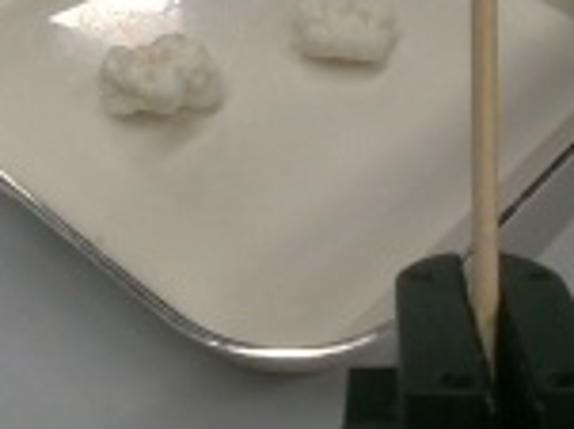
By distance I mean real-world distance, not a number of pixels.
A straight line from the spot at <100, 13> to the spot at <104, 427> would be 11.3 centimetres long.
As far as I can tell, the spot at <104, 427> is 14.7 centimetres from the camera.
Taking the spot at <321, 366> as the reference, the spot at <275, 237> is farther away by 3.1 centimetres.
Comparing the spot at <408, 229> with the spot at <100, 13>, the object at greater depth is the spot at <100, 13>.
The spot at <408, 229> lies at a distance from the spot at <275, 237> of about 2.8 centimetres.
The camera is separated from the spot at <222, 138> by 19.0 centimetres.
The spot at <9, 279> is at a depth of 16.8 centimetres.
